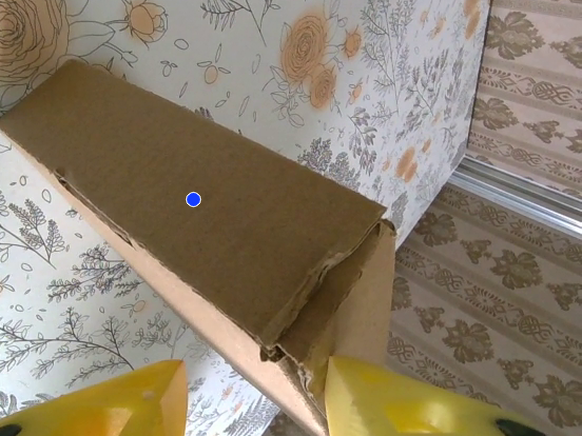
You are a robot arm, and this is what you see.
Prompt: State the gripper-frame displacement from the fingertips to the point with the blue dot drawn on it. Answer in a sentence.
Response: The move is 0.016 m to the left, 0.033 m up and 0.026 m forward.

